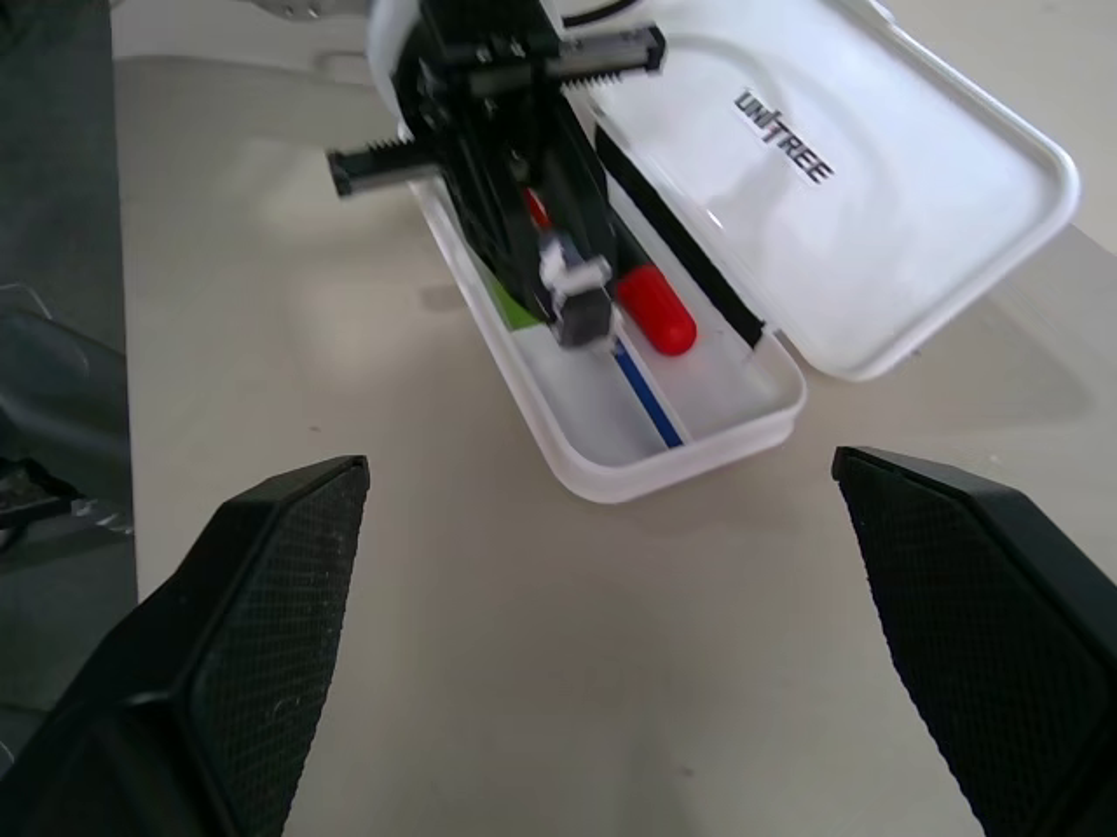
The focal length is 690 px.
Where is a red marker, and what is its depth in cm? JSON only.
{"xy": [658, 318], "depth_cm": 24.5}
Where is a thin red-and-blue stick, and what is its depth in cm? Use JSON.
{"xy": [646, 400], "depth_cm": 23.0}
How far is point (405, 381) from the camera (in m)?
0.23
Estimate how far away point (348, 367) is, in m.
0.24
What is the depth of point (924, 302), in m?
0.21
